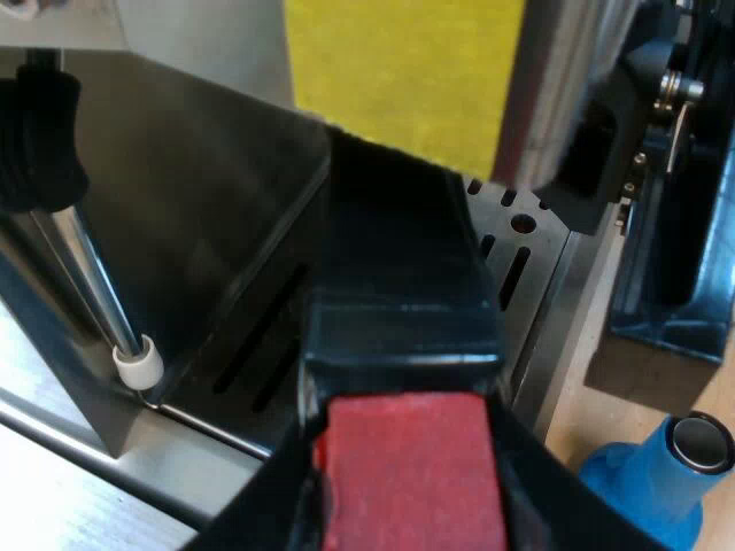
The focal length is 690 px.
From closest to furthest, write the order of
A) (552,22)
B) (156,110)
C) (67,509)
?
(552,22)
(156,110)
(67,509)

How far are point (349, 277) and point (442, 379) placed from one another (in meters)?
0.019

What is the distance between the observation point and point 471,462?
0.082 m

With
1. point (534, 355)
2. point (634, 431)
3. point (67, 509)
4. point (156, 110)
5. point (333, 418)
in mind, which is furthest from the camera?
point (634, 431)

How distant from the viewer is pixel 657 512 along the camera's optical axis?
0.836 ft

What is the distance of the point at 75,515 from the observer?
0.743 feet

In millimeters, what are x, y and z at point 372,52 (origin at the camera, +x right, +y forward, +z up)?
(0, 75, 26)

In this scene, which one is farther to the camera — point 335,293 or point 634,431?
point 634,431

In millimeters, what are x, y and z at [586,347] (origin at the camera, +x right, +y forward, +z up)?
(100, 334, -26)

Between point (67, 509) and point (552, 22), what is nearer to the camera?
point (552, 22)

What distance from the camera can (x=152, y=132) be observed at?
191 millimetres

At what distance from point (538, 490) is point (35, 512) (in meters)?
0.198

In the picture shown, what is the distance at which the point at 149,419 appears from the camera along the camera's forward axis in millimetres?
243

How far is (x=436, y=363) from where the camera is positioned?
85 millimetres

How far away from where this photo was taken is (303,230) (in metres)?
0.297

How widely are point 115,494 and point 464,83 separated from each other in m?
0.205

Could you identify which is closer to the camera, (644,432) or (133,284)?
(133,284)

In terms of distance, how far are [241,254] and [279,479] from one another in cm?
19.2

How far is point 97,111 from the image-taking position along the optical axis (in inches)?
6.59

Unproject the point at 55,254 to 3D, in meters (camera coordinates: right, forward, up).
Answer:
(-0.080, 0.175, 0.010)

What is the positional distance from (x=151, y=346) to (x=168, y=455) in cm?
4.4

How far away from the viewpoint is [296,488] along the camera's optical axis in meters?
0.086
